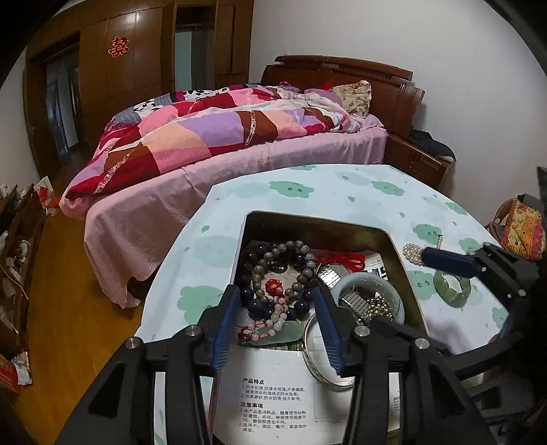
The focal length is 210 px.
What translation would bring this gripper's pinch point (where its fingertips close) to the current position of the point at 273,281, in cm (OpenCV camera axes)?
(-0.2, 0.4, 5.1)

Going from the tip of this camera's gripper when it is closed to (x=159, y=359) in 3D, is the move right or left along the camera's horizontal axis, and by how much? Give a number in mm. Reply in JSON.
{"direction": "left", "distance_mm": 45}

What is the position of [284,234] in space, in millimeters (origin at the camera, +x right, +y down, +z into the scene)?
(9, -1, 213)

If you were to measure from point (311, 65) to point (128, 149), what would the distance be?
2.133 meters

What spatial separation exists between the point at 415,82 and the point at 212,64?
2627 millimetres

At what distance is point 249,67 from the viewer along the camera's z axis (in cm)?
259.5

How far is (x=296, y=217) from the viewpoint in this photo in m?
0.199

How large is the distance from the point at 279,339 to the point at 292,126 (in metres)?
1.019

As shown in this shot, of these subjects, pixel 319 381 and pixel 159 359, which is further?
pixel 319 381

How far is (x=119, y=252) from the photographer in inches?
23.01

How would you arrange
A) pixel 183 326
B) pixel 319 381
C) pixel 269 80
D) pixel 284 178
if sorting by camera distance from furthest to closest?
1. pixel 269 80
2. pixel 284 178
3. pixel 183 326
4. pixel 319 381

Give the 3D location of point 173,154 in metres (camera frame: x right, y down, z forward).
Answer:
(-0.358, -0.285, 0.633)

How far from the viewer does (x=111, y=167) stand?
20.75 inches

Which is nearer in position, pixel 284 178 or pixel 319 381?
pixel 319 381

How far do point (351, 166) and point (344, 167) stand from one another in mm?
25

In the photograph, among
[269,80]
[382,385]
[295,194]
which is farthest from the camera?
[269,80]

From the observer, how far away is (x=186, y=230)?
254 mm

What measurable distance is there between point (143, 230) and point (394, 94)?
1.891m

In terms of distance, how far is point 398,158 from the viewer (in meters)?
1.337

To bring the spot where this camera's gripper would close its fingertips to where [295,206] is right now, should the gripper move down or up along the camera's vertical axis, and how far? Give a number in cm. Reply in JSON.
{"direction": "up", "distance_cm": 7.5}

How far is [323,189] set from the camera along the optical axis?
319 mm

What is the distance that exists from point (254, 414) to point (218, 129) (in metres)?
0.844

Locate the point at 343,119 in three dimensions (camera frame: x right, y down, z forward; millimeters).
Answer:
(424, -729, 1121)

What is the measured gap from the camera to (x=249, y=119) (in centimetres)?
81.2

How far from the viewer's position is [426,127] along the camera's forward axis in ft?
4.198

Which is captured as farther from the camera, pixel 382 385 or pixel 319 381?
pixel 319 381

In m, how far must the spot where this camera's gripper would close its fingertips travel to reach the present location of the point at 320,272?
0.074
